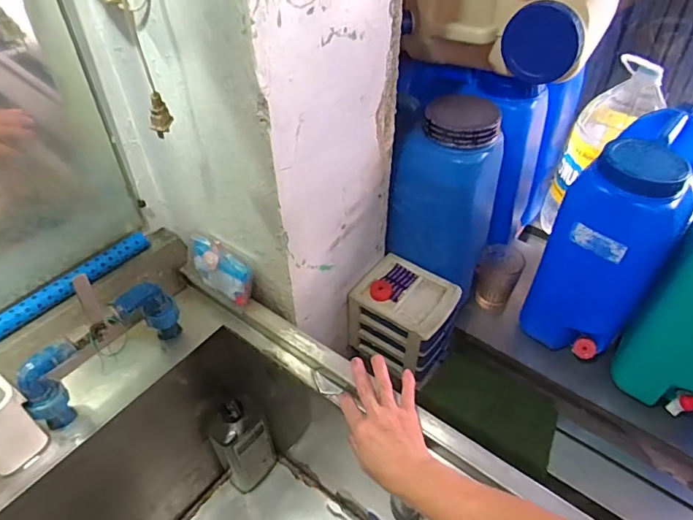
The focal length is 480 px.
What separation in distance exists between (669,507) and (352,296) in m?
0.61

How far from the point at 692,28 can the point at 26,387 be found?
4.928 ft

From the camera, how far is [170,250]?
760 mm

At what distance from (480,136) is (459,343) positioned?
433mm

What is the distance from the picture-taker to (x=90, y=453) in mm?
836

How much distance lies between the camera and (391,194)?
0.84 meters

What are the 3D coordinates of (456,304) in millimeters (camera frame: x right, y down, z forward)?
(194, 78, 835)

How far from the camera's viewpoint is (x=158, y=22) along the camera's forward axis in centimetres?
51.5

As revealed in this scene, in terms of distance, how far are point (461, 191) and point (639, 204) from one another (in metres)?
0.26

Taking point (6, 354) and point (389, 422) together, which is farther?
point (6, 354)

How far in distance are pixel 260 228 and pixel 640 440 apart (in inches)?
30.90

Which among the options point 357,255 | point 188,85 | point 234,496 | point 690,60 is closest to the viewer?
point 188,85

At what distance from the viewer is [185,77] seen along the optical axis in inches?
21.37

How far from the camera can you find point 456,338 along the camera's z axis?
965mm

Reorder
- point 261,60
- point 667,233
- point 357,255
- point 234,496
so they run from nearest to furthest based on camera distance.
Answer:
point 261,60, point 667,233, point 357,255, point 234,496

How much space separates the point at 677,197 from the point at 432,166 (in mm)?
359

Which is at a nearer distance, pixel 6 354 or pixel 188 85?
pixel 188 85

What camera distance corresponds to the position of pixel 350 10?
0.53 m

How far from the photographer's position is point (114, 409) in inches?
25.91

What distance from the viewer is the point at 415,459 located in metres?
0.53

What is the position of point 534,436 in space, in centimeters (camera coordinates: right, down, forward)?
(32.5, 30.4, 80.8)

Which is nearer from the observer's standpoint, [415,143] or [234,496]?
[415,143]

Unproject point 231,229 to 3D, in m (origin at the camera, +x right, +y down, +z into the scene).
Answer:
(-0.159, -0.043, 0.689)
